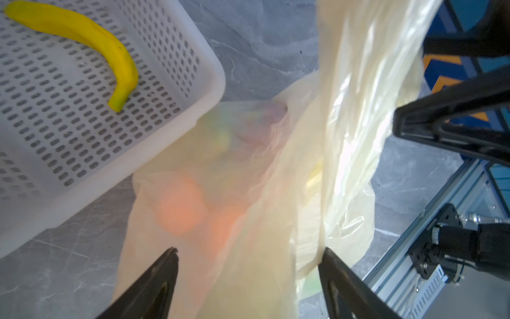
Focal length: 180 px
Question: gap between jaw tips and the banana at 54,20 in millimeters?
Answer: roughly 338 mm

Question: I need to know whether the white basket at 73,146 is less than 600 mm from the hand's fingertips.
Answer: yep

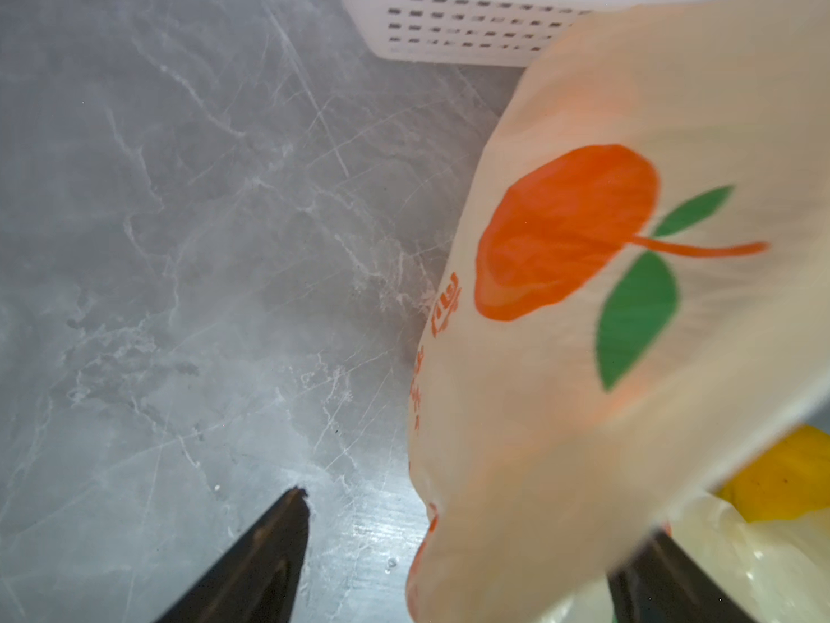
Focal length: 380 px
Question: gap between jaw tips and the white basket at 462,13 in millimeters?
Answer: roughly 185 mm

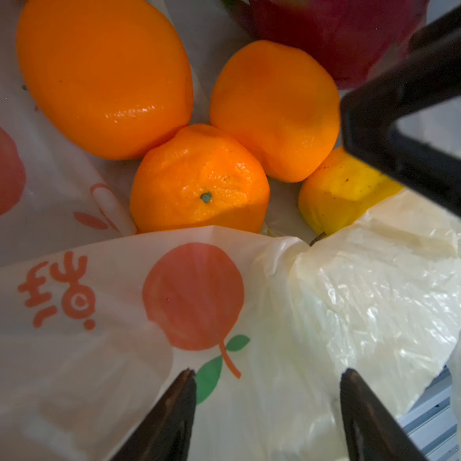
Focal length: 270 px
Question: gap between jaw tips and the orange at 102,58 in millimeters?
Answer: roughly 139 mm

